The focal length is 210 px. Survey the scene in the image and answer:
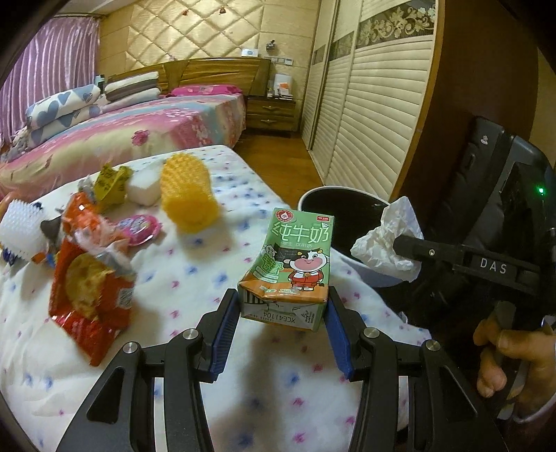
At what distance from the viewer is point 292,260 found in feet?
0.411

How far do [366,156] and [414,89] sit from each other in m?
0.418

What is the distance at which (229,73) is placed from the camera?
1.792 m

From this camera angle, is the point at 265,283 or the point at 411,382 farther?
the point at 265,283

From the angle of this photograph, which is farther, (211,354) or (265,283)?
(265,283)

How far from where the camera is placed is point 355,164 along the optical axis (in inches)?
39.60

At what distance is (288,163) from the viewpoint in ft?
5.328

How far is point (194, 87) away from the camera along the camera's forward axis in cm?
157.0

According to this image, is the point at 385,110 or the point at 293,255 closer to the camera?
the point at 293,255

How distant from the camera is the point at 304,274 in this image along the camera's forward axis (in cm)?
11.6

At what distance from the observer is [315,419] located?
11.8 centimetres

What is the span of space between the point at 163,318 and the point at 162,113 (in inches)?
35.77

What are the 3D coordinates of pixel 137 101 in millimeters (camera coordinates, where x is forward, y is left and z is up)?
(1244, 1172, 1118)

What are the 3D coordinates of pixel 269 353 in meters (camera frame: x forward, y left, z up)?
(0.159, 0.010, -0.090)

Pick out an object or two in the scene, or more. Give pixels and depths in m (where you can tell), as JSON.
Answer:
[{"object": "red snack bag", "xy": [90, 289]}, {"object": "green milk carton", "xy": [292, 264], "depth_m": 0.122}, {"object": "yellow spiky roll", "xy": [188, 191], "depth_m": 0.201}, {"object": "bed cover", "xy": [195, 278], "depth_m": 0.198}, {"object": "white block", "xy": [141, 189], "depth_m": 0.241}, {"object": "wardrobe", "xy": [368, 114], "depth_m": 0.817}]

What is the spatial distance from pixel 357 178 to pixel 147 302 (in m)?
1.003

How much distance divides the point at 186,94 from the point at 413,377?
88.49 inches

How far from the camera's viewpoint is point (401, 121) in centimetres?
58.1
